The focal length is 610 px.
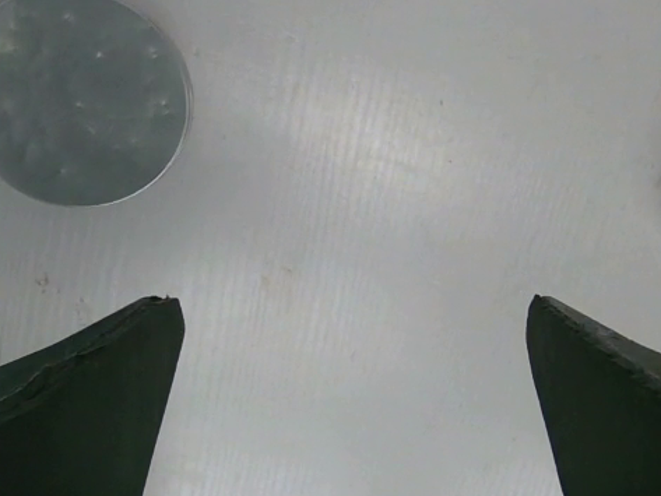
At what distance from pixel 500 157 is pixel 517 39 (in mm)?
56

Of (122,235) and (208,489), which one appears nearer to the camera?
(122,235)

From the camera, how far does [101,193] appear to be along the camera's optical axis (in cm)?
25.1

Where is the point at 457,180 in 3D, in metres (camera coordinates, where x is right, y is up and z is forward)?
(0.062, 0.033, 0.294)

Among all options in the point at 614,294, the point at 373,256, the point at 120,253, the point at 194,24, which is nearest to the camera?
the point at 194,24

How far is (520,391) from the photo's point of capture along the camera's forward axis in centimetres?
34.3

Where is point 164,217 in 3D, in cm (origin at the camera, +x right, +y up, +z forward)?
(-7.1, 1.3, 26.5)

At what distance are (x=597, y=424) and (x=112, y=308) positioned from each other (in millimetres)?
220

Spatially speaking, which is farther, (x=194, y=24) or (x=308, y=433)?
(x=308, y=433)

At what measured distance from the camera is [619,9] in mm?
289

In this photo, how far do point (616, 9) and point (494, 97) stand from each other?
7.7cm

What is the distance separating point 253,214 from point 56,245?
83 millimetres

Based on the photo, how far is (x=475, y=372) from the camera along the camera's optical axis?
33.1 cm

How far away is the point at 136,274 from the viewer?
0.27m

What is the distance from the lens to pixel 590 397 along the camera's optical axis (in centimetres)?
10.7

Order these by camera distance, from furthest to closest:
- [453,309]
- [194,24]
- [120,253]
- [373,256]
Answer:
[453,309], [373,256], [120,253], [194,24]

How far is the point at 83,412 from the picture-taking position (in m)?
0.10

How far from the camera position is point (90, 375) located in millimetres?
103

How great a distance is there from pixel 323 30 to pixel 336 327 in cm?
14.0

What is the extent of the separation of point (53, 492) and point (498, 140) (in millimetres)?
252

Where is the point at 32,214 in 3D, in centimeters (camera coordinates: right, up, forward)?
(-12.1, 1.4, 25.2)

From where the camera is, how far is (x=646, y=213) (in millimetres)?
329

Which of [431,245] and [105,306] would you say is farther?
[431,245]
